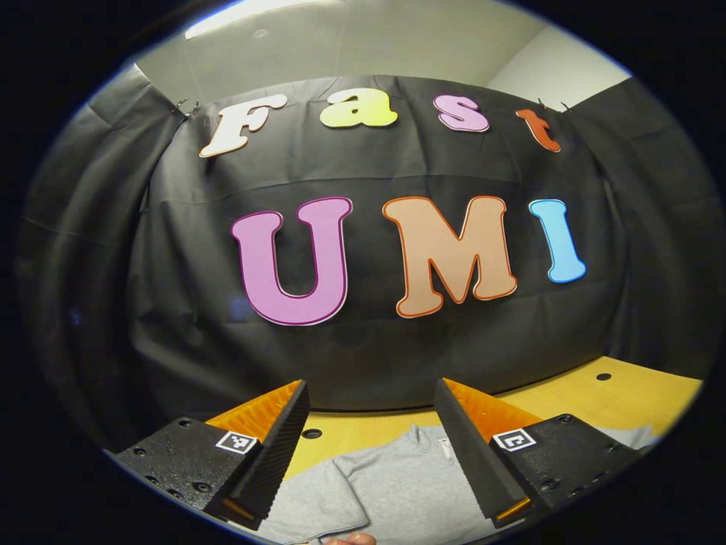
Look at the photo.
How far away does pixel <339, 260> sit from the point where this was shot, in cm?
54.6 cm
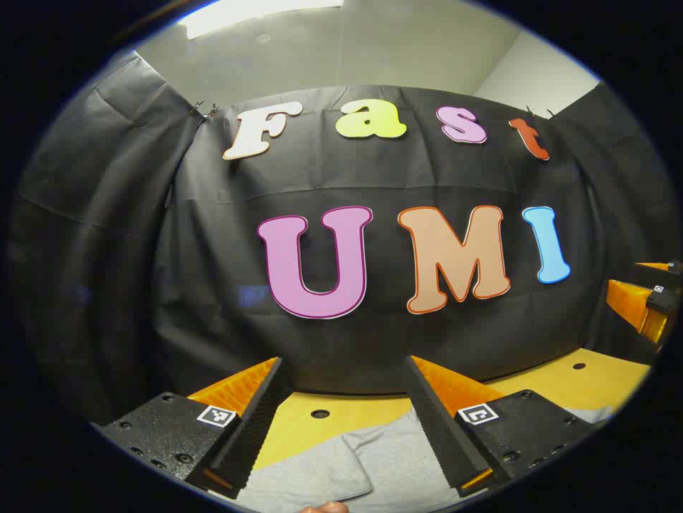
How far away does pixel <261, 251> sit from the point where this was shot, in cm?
61.1 cm
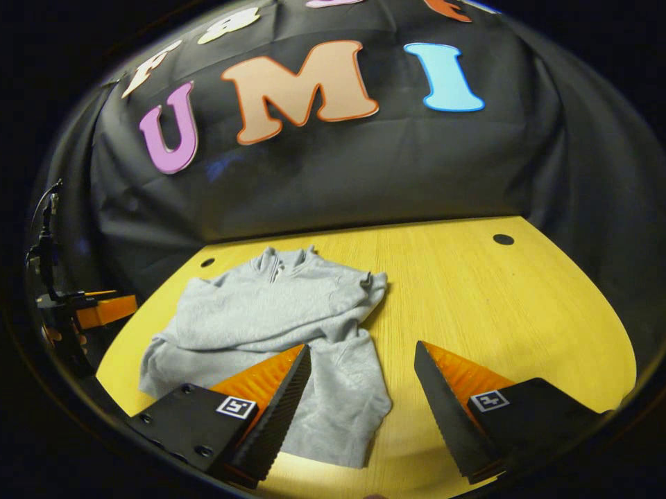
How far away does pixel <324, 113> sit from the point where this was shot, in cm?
47.7 cm
